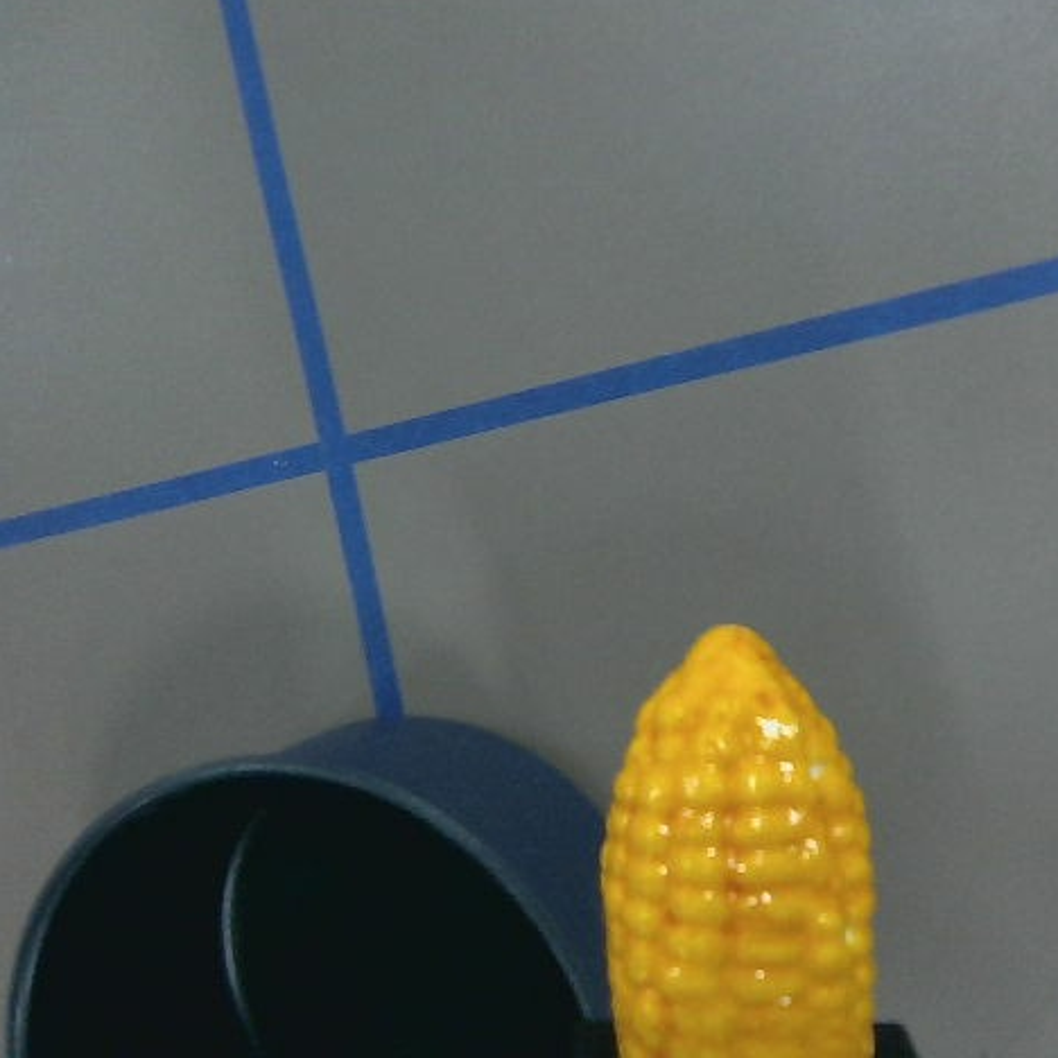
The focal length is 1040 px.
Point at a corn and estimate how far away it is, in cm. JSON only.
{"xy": [733, 855], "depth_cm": 14.4}
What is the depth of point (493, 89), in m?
0.34
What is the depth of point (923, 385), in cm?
31.0
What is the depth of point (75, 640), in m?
0.38
